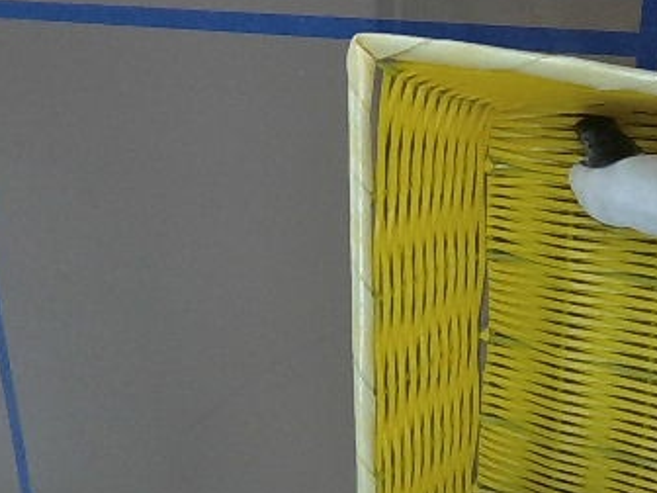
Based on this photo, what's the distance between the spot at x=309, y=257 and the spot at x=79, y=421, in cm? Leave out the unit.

22.4

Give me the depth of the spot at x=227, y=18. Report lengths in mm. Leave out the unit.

441

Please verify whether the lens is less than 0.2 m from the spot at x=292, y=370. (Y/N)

N

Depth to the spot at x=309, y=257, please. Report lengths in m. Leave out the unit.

0.467

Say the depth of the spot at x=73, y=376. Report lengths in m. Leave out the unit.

0.582

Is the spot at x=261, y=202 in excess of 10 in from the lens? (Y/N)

Y

